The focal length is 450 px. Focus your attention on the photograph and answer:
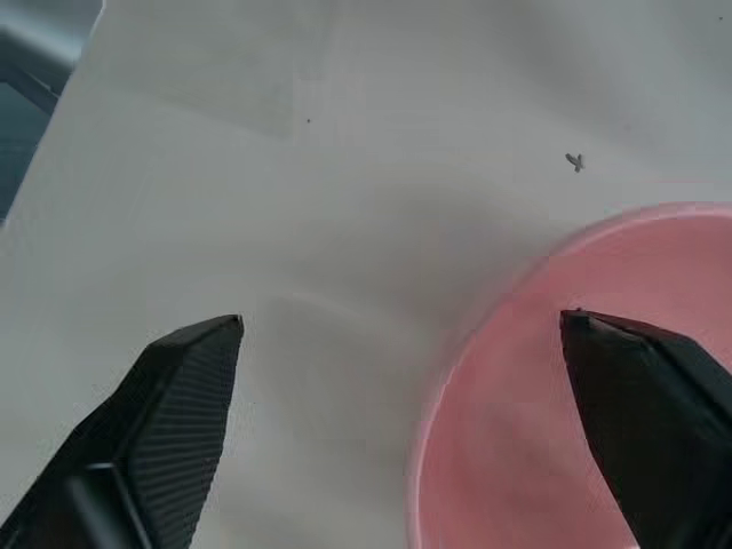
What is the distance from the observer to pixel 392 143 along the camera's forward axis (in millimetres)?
149

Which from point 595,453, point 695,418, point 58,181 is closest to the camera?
point 695,418

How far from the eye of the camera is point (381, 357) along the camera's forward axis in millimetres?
139

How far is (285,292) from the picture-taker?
13.7cm

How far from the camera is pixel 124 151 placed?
135 mm

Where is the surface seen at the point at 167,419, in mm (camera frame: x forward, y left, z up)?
(65, 28, -21)

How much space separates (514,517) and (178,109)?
0.14 metres

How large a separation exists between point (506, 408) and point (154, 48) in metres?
0.14

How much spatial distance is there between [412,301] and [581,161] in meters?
0.08

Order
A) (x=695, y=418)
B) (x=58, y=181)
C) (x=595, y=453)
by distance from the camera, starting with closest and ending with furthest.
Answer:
(x=695, y=418) < (x=595, y=453) < (x=58, y=181)

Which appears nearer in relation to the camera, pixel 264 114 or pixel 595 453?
pixel 595 453

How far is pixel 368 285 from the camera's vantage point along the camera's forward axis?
0.14 meters

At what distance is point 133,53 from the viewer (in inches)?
5.40

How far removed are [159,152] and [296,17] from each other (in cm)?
6.4

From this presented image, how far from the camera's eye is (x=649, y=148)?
0.534 ft

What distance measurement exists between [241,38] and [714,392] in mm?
152

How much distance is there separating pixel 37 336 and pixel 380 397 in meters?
0.10

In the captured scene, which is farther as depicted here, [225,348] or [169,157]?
[169,157]

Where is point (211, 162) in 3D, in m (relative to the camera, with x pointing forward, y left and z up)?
(0.139, 0.046, 0.035)

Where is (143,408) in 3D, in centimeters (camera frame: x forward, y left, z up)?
(6.2, 3.0, -1.9)

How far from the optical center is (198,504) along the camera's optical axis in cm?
7.5

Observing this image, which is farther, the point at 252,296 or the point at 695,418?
the point at 252,296

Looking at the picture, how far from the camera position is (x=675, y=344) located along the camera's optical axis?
71mm
